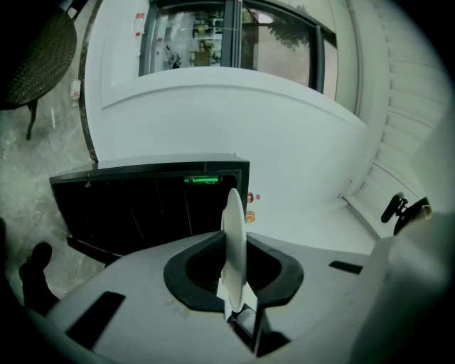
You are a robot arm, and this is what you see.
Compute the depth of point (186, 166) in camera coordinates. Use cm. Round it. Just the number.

24

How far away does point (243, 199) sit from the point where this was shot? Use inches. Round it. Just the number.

11

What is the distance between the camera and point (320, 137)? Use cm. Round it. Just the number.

61

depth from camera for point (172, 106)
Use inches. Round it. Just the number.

16

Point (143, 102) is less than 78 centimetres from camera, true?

yes

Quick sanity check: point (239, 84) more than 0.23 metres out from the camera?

yes

